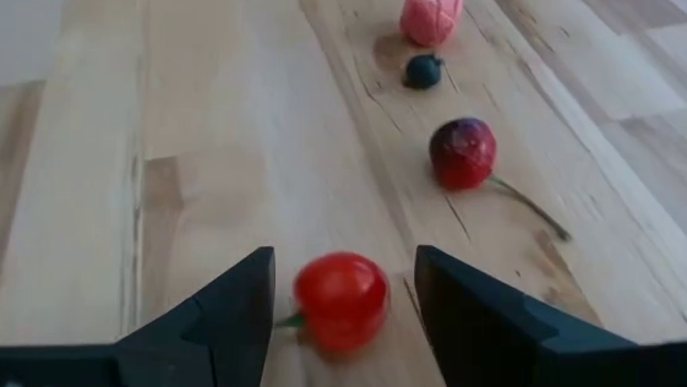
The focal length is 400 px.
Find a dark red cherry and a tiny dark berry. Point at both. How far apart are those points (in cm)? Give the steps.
Dark red cherry: pixel (463, 152), depth ≈ 13.1 cm
Tiny dark berry: pixel (423, 70), depth ≈ 16.4 cm
Gap across the image ≈ 3.8 cm
Depth gap = 16.4 - 13.1 = 3.3 cm
Distance = sqrt(gap across the image^2 + depth gap^2) = sqrt(3.8^2 + 3.3^2) = 5.0 cm
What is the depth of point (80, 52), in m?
0.19
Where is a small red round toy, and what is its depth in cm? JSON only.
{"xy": [339, 298], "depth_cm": 10.3}
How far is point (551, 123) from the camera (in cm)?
15.8
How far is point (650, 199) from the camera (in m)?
0.14
